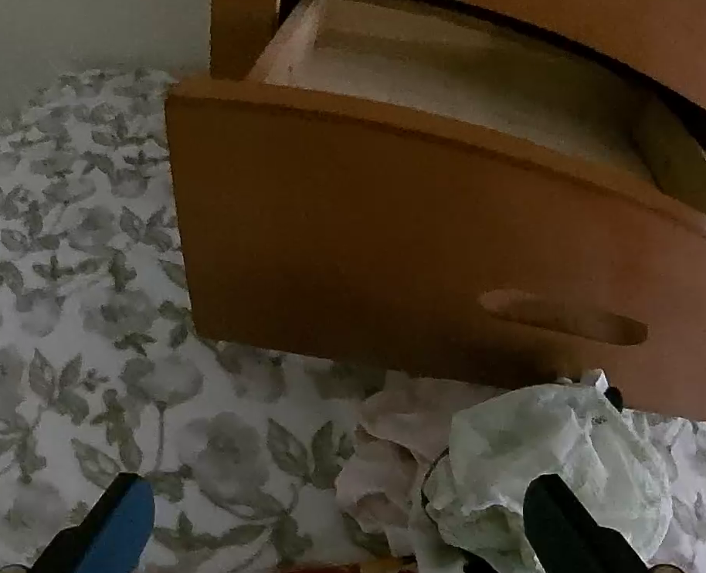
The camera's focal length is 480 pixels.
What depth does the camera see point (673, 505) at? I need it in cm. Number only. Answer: 34.9
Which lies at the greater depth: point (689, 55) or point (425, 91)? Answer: point (425, 91)
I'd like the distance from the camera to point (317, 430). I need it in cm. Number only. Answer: 34.7
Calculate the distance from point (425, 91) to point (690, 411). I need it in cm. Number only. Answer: 32.1
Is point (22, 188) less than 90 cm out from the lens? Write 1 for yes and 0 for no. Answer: 1
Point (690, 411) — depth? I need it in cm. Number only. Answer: 26.2
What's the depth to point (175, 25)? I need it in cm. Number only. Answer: 62.9
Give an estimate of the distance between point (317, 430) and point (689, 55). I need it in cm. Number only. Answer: 41.4
